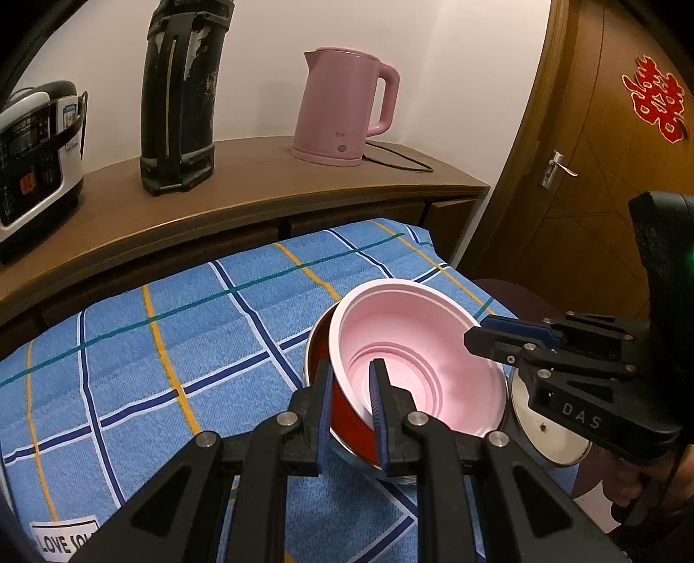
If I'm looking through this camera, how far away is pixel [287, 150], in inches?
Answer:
around 19.0 inches
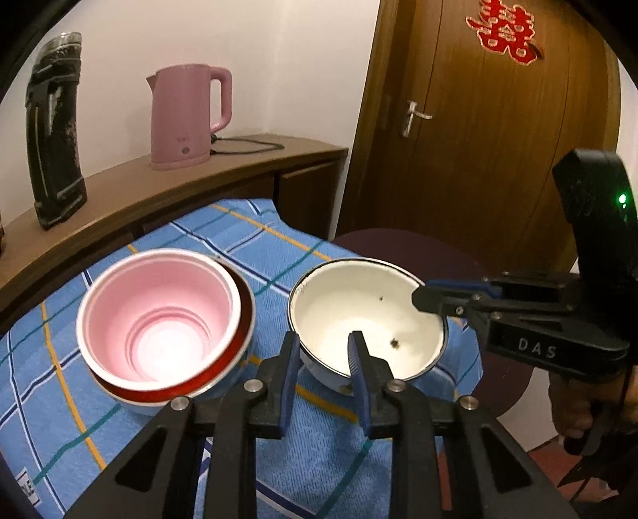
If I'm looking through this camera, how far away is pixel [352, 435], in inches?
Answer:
around 5.6 inches
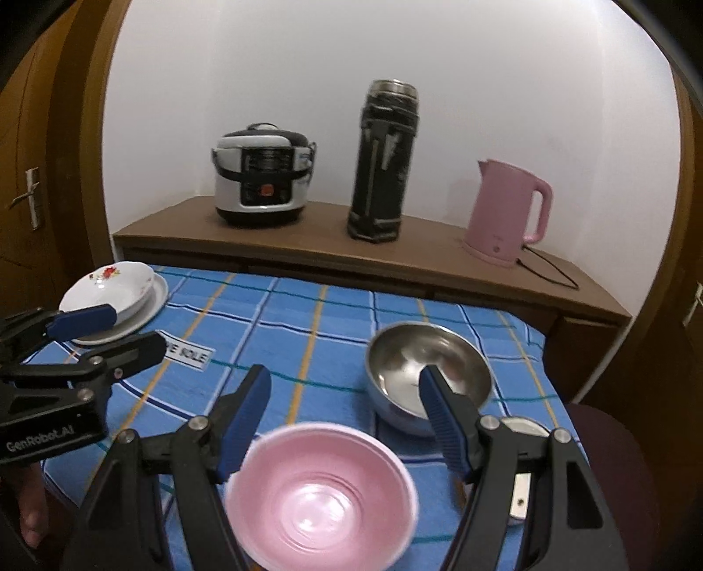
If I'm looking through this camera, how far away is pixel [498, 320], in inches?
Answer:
around 16.5 inches
